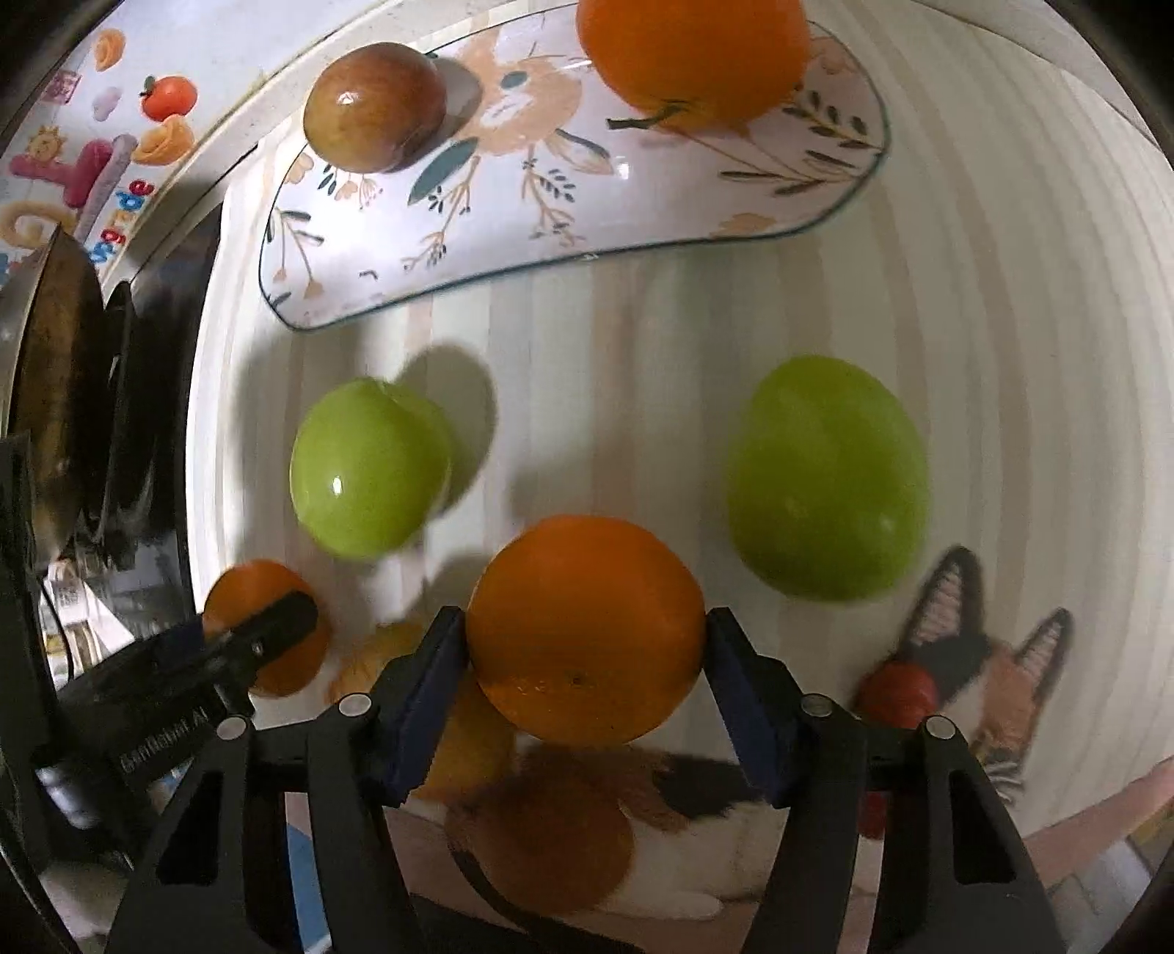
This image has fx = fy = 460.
Does the orange at (585, 627) have to move farther from or closer to the camera to get to the floral oval plate at (536, 170)?
A) farther
B) closer
A)
Do you think the orange at (585, 627) is too wide for the gripper fingers if they open to 9 centimetres?
A) No
B) Yes
A)
Say whether the floral oval plate at (536, 170) appears up or down from the orange at (585, 627) in the image.
A) down
B) up
B)
